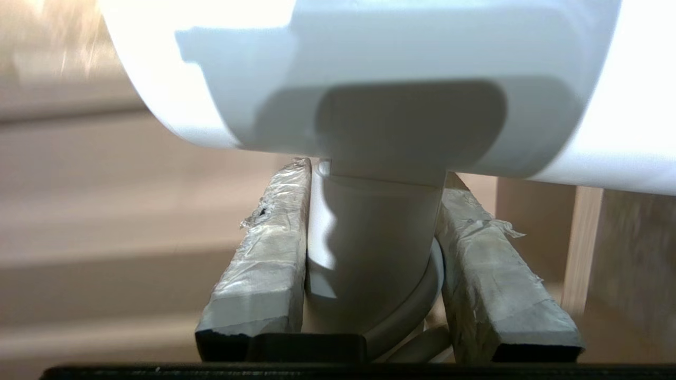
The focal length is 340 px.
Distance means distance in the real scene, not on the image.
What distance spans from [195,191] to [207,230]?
41 mm

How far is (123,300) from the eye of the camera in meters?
0.347

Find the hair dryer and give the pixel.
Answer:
(369, 79)

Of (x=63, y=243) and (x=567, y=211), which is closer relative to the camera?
(x=567, y=211)

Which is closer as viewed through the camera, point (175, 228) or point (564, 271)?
point (564, 271)

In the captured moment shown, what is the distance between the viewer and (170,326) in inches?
13.18

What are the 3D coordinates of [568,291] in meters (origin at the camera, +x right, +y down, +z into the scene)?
(0.167, 0.072, 0.247)

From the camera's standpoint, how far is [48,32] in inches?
11.87

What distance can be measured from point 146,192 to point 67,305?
151 mm

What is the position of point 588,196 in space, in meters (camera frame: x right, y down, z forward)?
(0.169, 0.003, 0.231)

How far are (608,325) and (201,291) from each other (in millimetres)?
423

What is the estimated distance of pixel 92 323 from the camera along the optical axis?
346 mm

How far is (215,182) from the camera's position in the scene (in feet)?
1.069

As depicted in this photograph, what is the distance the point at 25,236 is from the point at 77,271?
2.41 inches

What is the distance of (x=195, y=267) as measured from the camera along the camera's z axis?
34.6 centimetres

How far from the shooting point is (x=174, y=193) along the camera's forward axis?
1.082 feet

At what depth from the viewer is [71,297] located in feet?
1.148
